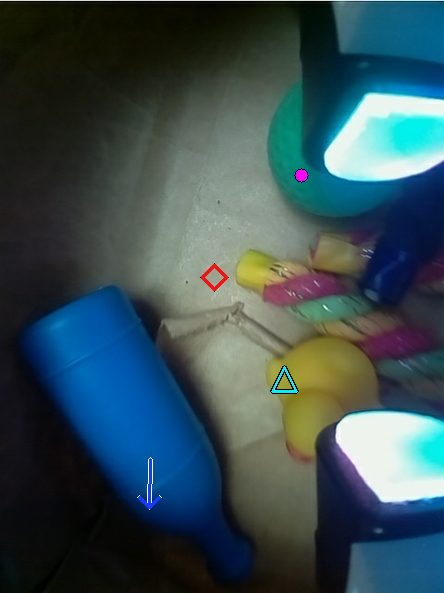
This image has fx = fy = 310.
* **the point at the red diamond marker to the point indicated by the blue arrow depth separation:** 28 millimeters.
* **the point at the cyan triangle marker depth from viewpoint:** 96 millimeters.
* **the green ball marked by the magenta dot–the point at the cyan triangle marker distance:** 62 millimeters.
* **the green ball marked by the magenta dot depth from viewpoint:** 88 millimeters.
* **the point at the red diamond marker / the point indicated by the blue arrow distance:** 78 millimeters.
